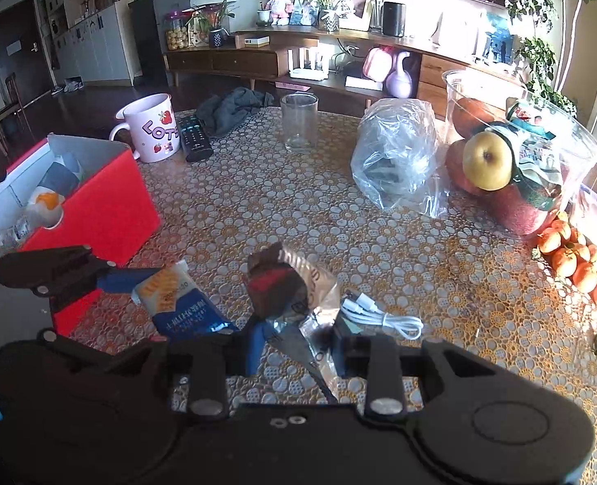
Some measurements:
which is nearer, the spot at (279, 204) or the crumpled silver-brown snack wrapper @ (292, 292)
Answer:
It's the crumpled silver-brown snack wrapper @ (292, 292).
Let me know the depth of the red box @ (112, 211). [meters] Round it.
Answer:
Looks like 0.27m.
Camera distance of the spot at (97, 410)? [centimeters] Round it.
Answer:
5cm.
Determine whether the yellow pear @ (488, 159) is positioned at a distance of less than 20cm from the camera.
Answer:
No
